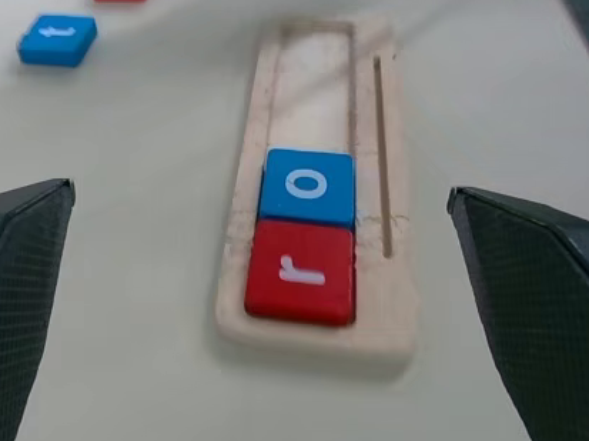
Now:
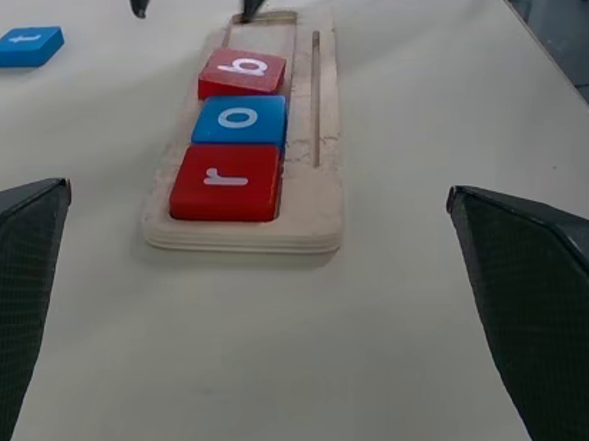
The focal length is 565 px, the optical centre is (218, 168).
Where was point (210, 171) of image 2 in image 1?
[284, 261]
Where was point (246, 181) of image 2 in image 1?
[322, 279]
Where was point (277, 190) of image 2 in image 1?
[353, 289]
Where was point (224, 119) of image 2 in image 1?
[292, 184]
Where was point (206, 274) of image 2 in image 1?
[282, 377]
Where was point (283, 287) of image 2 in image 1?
[359, 400]
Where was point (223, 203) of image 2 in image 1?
[301, 306]
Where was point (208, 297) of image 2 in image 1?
[287, 407]
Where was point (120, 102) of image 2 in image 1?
[170, 131]
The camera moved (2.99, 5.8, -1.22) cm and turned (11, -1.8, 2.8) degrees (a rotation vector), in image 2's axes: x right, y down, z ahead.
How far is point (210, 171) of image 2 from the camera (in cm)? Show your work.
Match in image 1: (284, 261)
Lens distortion: small
With the camera's turn undone = (284, 261) rotated by (-11, 1.8, -2.8) degrees = (314, 374)
Shift in y = 374 - 171 = 203 px
Pixels from centre = 374 - 168 = 206 px
Depth = (focal length × move down - pixels from centre × move ahead) / shift = (565 × 5.8 - 206 × (-1.22)) / 203 = (3277 - (-251.32)) / 203 = 3528.32 / 203 = 17.4 cm
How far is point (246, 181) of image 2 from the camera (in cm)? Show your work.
Match in image 1: (322, 279)
Lens distortion: small
With the camera's turn undone = (322, 279) rotated by (-11, 1.8, -2.8) degrees = (356, 393)
Shift in y = 393 - 181 = 212 px
Pixels from centre = 393 - 168 = 225 px
Depth = (focal length × move down - pixels from centre × move ahead) / shift = (565 × 5.8 - 225 × (-1.22)) / 212 = (3277 - (-274.5)) / 212 = 3551.5 / 212 = 16.8 cm
